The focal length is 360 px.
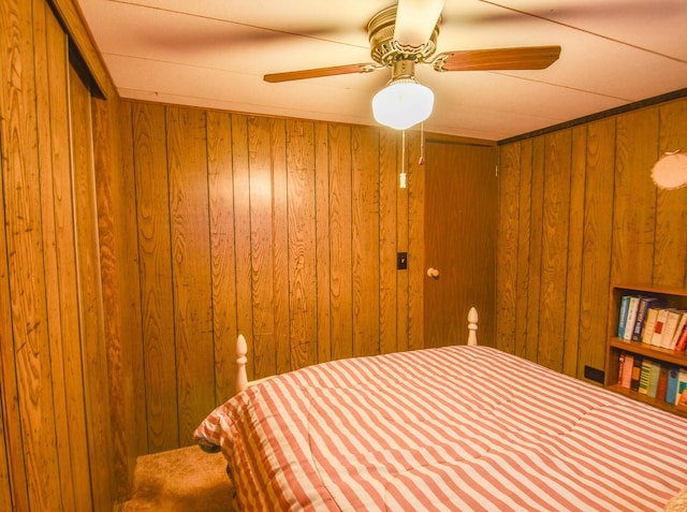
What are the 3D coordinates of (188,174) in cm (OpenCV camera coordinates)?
(-97, -51, 222)

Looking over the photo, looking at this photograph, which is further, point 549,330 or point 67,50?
point 549,330

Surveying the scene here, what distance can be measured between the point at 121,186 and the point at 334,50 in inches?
54.8

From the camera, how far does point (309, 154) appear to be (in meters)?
2.51

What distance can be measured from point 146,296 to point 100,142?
927 millimetres

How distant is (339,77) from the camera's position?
5.85 ft

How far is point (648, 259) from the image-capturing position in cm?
217

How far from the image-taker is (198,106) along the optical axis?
2195 mm

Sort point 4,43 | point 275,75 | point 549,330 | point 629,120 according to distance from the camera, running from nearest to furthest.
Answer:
1. point 4,43
2. point 275,75
3. point 629,120
4. point 549,330

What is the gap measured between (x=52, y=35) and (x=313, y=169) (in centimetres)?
163

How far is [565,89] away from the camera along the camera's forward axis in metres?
1.94

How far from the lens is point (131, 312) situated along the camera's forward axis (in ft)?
6.96

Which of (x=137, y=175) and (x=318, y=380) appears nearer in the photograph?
(x=318, y=380)

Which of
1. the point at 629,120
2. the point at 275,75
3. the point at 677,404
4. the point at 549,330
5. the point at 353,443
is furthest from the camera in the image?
the point at 549,330

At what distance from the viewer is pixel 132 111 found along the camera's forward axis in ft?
6.82

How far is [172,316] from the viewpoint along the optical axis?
222 cm

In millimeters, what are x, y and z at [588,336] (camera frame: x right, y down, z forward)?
(1723, 566, 2498)

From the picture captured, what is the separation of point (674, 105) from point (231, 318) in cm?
295

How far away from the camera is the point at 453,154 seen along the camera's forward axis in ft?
9.73

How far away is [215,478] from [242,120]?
2170 millimetres

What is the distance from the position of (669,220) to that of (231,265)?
2666 millimetres

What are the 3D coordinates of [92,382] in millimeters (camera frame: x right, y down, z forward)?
(-996, 503, 1413)

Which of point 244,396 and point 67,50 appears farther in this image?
point 244,396
